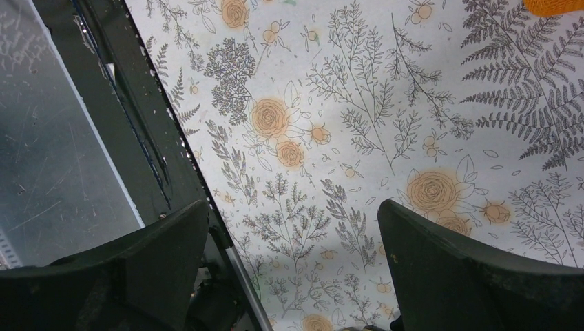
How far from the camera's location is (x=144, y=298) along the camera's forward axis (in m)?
0.087

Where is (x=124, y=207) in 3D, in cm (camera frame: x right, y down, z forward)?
(-23.4, 5.3, 40.7)

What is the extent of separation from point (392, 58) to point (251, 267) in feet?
0.923

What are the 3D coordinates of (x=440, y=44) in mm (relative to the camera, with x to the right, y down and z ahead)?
(117, -100, 238)

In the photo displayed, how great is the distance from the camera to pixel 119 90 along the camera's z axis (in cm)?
35.3

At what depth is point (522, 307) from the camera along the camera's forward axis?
0.055 meters

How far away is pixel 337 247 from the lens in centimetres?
32.3

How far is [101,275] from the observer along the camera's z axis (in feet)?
0.222

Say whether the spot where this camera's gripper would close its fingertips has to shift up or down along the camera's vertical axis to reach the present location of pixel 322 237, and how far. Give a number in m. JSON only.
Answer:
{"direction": "down", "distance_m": 0.057}

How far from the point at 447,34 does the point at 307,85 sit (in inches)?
4.84

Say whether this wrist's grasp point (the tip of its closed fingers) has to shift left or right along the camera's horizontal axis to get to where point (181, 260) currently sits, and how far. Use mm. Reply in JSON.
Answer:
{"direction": "left", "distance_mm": 42}

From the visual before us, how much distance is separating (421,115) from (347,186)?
0.096 metres

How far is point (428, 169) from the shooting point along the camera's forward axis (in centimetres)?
27.0

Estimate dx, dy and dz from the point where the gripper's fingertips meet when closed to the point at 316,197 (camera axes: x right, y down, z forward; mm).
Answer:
(24, 12, 164)

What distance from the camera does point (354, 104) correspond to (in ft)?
0.899

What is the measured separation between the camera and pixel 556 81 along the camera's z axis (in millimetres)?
221

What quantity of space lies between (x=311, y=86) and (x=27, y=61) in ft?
1.259

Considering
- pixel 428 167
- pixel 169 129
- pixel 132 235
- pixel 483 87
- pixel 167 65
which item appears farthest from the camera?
pixel 169 129

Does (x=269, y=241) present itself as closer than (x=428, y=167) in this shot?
No

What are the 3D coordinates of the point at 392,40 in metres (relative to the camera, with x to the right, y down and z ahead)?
(0.082, -0.108, 0.248)

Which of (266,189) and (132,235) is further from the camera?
(266,189)

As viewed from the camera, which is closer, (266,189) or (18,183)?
(266,189)

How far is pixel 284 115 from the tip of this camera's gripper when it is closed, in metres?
0.166

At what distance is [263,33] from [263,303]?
0.317 metres

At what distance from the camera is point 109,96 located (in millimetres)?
358

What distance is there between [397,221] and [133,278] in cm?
9.6

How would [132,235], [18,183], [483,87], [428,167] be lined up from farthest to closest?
[18,183]
[428,167]
[483,87]
[132,235]
